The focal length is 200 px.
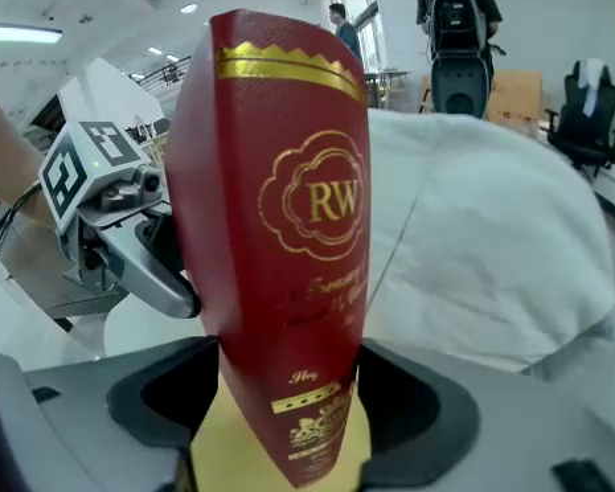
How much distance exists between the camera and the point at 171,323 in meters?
0.340

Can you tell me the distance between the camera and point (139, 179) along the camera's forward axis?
139mm

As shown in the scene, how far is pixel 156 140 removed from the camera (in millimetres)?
1550

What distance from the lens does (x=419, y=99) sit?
2.683 metres

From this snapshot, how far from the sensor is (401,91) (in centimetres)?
285.3

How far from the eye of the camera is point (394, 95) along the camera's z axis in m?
2.924
